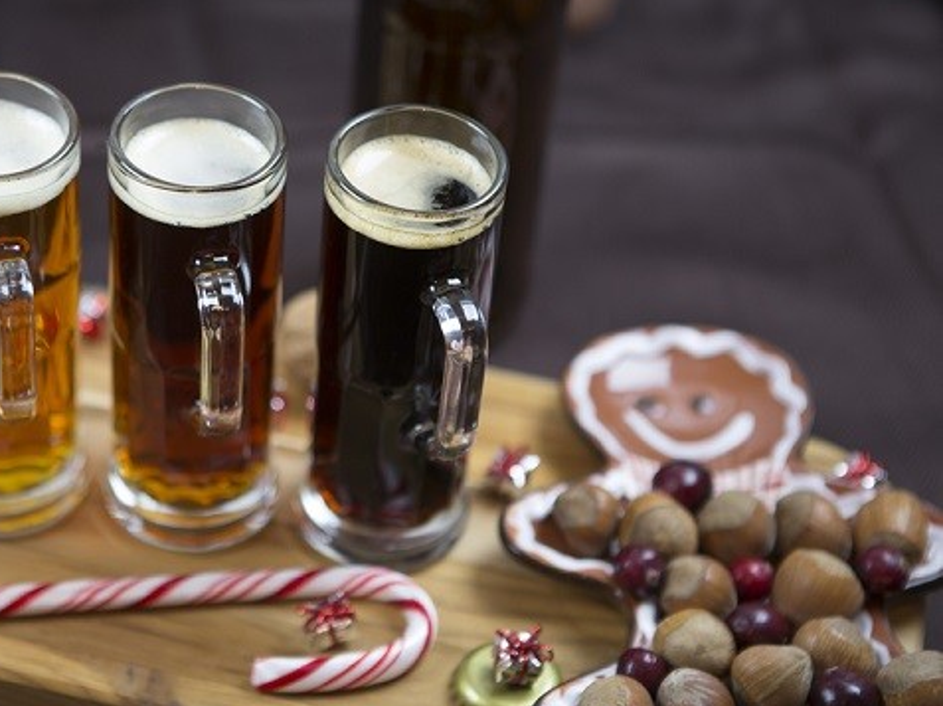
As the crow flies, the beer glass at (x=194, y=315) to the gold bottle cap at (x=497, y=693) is 13 cm.
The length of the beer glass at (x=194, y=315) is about 13 cm.
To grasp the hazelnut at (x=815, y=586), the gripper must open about 2 cm.
